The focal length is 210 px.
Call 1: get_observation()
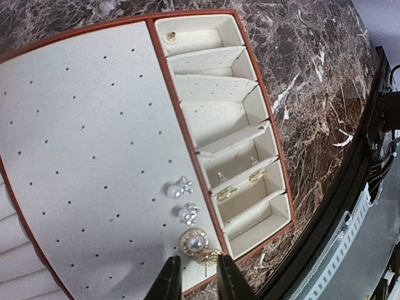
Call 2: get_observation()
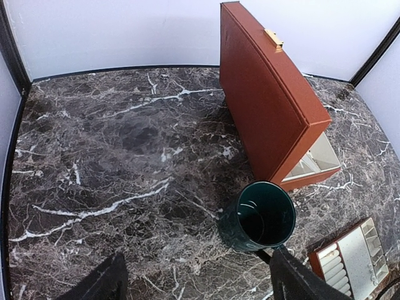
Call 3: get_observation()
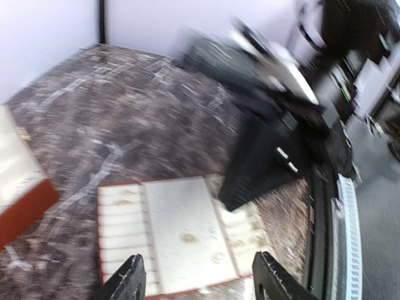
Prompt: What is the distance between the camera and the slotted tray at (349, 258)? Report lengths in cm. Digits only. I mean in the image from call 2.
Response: 29.7

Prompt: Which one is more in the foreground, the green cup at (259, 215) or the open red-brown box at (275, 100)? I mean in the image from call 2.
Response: open red-brown box

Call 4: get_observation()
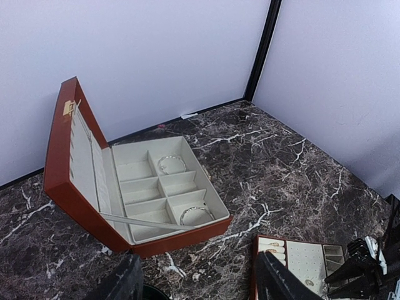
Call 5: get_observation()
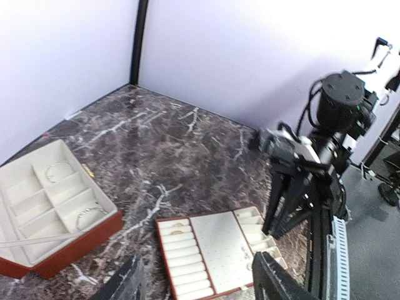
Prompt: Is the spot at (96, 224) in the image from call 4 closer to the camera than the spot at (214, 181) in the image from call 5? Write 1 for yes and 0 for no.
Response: 1

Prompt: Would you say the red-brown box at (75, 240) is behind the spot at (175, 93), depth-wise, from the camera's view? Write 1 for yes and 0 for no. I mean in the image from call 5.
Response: 0

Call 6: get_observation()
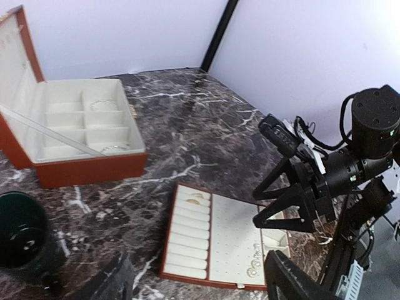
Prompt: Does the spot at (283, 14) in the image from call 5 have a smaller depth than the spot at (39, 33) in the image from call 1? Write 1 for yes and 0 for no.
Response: 0

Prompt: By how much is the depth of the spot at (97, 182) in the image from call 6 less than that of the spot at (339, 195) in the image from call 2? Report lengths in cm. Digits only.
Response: 8.0

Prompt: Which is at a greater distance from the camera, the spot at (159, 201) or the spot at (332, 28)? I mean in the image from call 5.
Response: spot at (332, 28)

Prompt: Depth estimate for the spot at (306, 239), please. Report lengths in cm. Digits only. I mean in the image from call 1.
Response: 18.5

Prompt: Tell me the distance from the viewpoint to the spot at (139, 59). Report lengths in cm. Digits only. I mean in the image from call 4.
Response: 47.1

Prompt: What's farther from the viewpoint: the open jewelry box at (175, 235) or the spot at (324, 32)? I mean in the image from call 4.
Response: spot at (324, 32)

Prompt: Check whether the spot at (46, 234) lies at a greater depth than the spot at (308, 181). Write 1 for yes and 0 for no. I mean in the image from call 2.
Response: 0

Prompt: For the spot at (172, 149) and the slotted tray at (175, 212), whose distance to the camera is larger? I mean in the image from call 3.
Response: spot at (172, 149)

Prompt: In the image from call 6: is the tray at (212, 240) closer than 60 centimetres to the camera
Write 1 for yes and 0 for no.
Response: 1

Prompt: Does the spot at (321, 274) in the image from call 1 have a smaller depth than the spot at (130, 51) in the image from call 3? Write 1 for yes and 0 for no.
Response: 1

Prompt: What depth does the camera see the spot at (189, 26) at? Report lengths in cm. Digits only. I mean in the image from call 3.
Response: 60.4

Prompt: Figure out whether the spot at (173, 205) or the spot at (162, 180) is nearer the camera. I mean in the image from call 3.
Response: spot at (173, 205)

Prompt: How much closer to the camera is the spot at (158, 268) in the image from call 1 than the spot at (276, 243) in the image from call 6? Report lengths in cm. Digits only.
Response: 24.2

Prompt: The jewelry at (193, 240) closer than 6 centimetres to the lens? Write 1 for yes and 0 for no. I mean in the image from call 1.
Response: 0

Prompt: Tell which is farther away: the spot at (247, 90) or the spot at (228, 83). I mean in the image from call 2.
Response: spot at (228, 83)

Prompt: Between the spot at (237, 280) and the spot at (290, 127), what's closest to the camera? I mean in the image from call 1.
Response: spot at (237, 280)

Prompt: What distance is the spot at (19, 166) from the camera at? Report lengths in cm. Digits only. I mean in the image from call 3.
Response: 25.7

